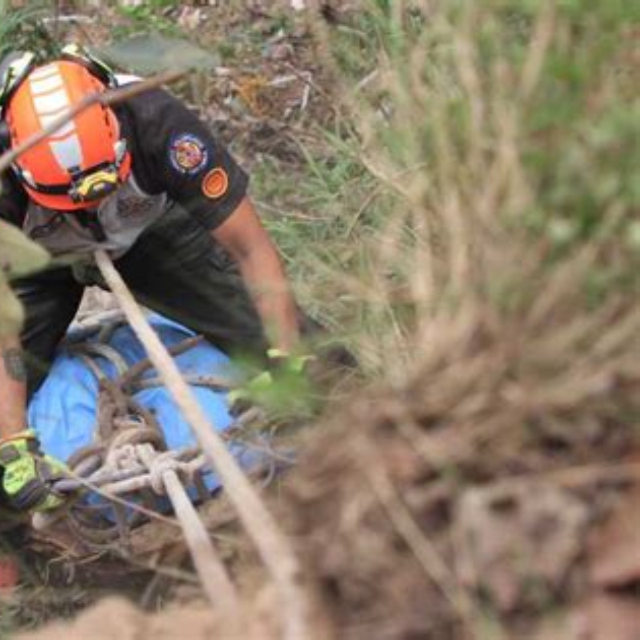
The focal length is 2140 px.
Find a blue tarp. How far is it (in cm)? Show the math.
Pixel: (80, 393)
Edges: (29, 411), (228, 372)
Size in pixels = √((228 - 29)² + (411 - 372)²) = 203 px
Physical size ≈ 39.6 cm
Distance = focal length × physical size / size in pixels = 2140 × 39.6 / 203 = 417.5 cm
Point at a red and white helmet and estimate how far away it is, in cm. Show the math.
Pixel: (68, 147)
Edges: (43, 66), (88, 208)
Size in pixels = √((88 - 43)² + (208 - 66)²) = 149 px
Physical size ≈ 26.7 cm
Distance = focal length × physical size / size in pixels = 2140 × 26.7 / 149 = 383.5 cm
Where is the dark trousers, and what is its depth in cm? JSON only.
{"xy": [49, 309], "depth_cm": 439.0}
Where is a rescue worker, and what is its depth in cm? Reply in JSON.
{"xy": [122, 214], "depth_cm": 418.8}
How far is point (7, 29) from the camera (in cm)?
570.8
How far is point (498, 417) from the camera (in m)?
2.317
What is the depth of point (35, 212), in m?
4.006
